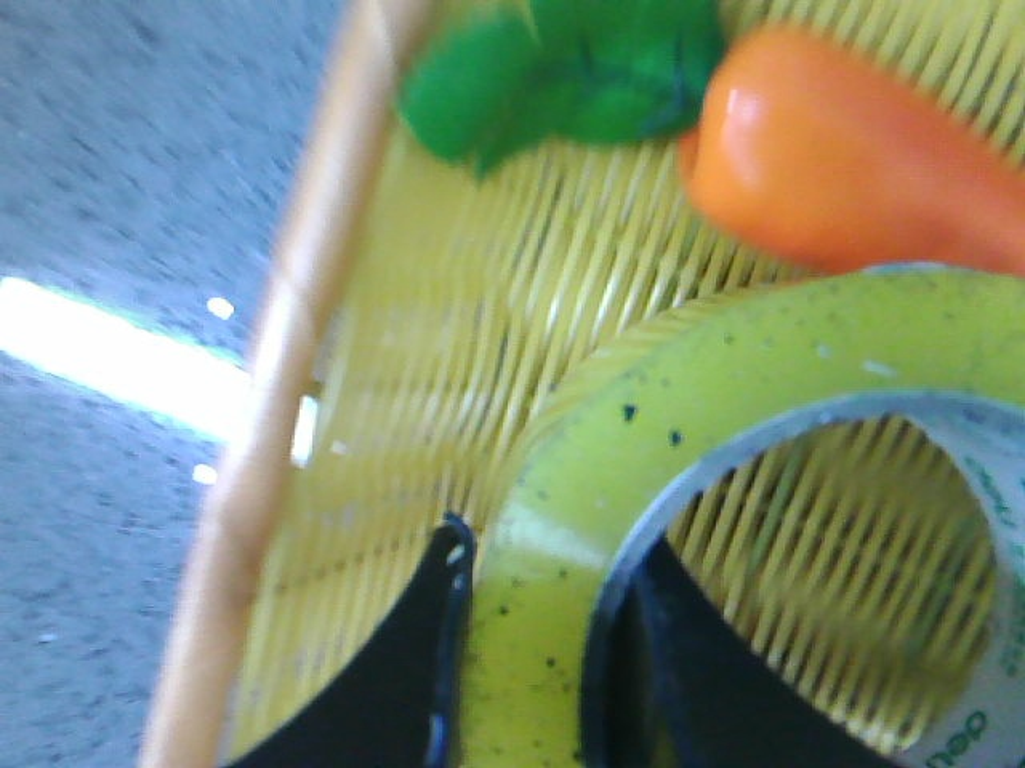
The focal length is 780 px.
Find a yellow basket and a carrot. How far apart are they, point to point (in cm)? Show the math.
Yellow basket: pixel (436, 295), depth ≈ 17.5 cm
Carrot: pixel (817, 156), depth ≈ 16.0 cm
Offset across the image ≈ 8.3 cm
Depth offset = 17.5 - 16.0 = 1.5 cm
Distance = √(offset across the image² + depth offset²) = √(8.3² + 1.5²) = 8.4 cm
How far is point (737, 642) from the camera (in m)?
0.082
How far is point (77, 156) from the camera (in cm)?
20.5
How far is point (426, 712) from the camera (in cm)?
7.8
